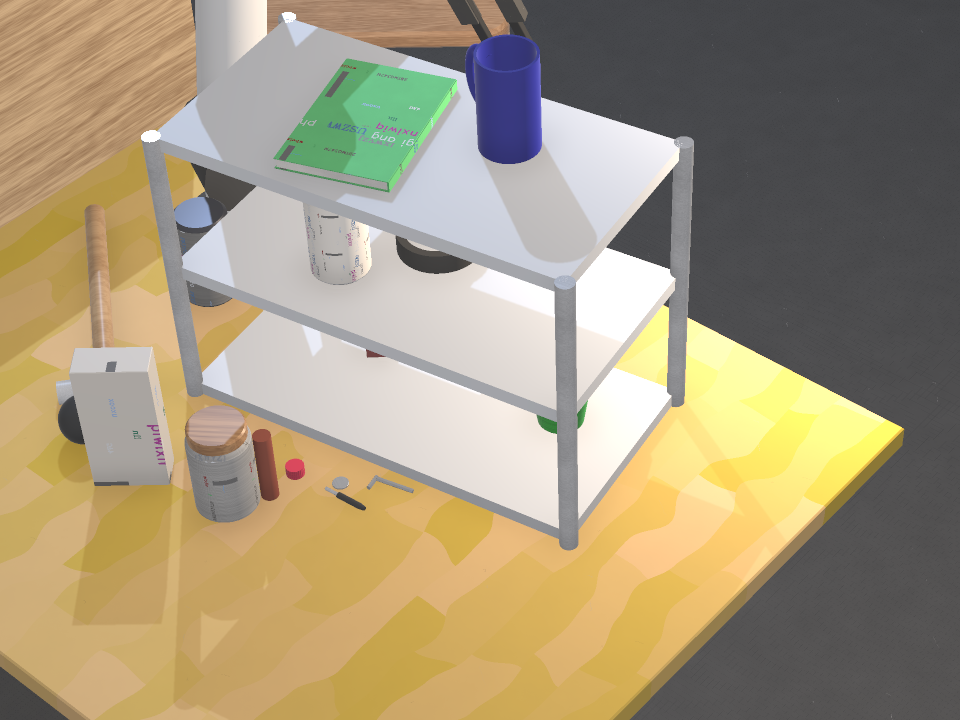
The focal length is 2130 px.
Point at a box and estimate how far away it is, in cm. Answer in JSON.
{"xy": [122, 415], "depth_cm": 226.3}
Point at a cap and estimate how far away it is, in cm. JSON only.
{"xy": [295, 469], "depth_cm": 232.8}
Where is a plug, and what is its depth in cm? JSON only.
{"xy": [347, 499], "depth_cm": 229.9}
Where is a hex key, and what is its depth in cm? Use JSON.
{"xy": [389, 483], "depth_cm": 231.9}
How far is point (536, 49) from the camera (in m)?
2.093
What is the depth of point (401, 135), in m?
2.162
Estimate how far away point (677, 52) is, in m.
4.050
